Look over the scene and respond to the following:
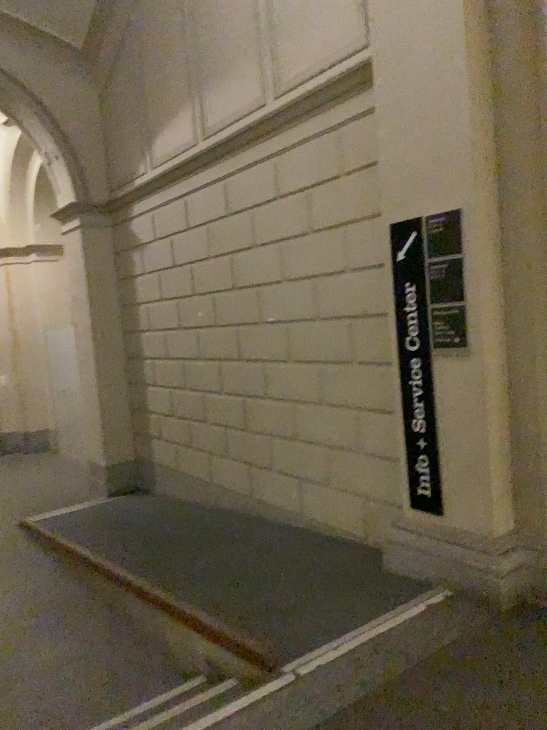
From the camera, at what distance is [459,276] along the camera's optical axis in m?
2.81

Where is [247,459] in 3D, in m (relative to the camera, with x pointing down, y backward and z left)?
(0.81, -4.78, 0.19)

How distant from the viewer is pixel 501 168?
278 cm

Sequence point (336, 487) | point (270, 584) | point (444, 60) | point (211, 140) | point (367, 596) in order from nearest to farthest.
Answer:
point (444, 60) → point (367, 596) → point (270, 584) → point (336, 487) → point (211, 140)

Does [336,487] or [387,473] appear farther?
[336,487]

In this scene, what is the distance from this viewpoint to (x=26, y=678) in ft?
10.5

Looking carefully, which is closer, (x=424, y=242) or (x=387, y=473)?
(x=424, y=242)

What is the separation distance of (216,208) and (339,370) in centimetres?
182

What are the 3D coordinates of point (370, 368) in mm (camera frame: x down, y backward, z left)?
(64, -3584, -581)

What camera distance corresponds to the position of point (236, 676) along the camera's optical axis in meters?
2.53

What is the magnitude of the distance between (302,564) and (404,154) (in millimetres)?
2352

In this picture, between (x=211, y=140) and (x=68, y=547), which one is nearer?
(x=68, y=547)

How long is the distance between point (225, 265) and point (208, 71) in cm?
156

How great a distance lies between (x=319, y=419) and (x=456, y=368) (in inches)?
51.4

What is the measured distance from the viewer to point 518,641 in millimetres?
2471

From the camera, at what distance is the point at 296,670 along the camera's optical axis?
2391 millimetres

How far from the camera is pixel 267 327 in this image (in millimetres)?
4383

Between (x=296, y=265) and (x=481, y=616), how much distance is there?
7.73 feet

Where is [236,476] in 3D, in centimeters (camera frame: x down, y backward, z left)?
(98, -496, 29)

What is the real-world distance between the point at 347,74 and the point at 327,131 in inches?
13.3

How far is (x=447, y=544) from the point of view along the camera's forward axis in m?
2.97

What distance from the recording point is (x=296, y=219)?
399cm

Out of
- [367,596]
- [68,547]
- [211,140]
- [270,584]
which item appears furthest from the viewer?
[211,140]
